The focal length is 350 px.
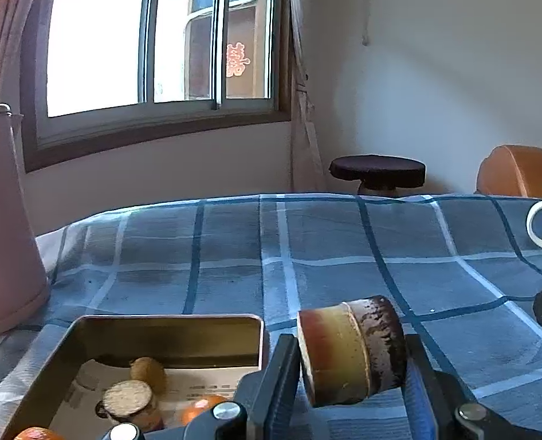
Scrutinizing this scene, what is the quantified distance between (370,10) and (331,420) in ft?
8.991

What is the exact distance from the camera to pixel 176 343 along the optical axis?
0.241 metres

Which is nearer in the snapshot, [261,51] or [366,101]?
[261,51]

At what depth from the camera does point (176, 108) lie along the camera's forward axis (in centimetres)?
158.3

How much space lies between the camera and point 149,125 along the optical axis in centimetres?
138.6

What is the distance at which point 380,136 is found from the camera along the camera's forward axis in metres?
2.491

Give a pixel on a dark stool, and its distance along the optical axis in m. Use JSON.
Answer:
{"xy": [377, 171], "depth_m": 2.044}

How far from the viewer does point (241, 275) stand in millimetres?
371

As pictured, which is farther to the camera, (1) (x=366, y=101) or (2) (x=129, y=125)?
(1) (x=366, y=101)

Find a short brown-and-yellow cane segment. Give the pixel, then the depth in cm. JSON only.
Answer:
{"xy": [351, 360], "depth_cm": 9.4}

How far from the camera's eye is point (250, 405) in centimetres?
8.2

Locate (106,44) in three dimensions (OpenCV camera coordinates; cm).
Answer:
(-70.2, -71.0, 119.7)

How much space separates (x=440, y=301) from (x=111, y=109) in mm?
1352

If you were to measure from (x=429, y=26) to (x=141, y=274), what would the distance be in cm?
254.4

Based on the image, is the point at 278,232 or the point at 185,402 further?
the point at 278,232

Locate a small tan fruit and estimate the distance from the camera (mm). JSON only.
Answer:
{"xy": [149, 371], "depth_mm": 212}

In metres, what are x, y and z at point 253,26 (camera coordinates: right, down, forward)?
(-0.178, -1.309, 2.149)

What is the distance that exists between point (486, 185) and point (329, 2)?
1827 millimetres

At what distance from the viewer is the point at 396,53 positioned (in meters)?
2.253

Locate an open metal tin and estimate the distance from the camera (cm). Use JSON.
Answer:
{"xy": [171, 319], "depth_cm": 23.4}

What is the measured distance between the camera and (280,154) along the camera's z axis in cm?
242.3
